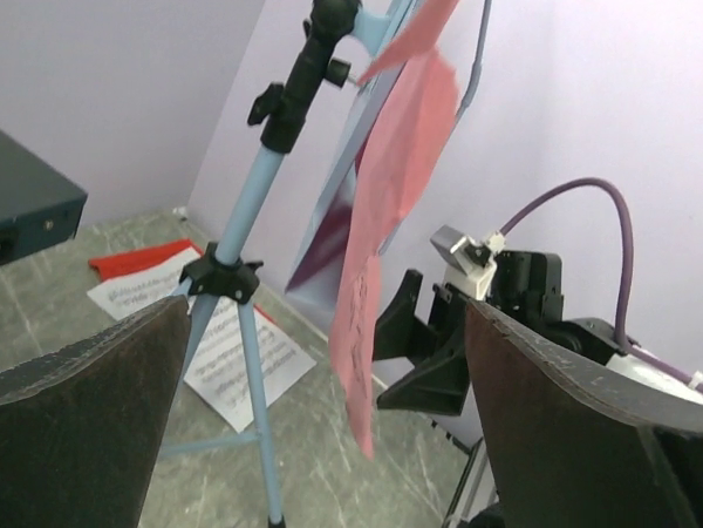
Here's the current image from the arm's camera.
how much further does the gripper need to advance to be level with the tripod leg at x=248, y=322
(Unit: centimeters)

14.2 centimeters.

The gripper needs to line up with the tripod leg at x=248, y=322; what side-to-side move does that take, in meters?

0.077 meters to the left.

